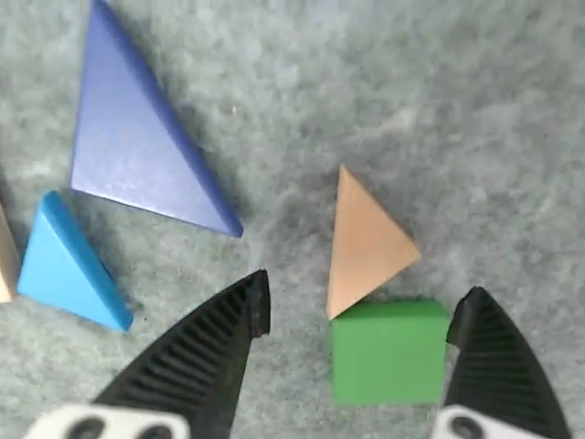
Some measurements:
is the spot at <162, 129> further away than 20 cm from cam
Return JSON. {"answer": false}
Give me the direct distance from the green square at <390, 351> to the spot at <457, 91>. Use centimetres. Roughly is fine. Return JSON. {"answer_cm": 8}
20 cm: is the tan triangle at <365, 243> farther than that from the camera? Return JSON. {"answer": false}
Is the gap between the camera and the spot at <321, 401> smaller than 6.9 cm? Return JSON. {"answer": false}
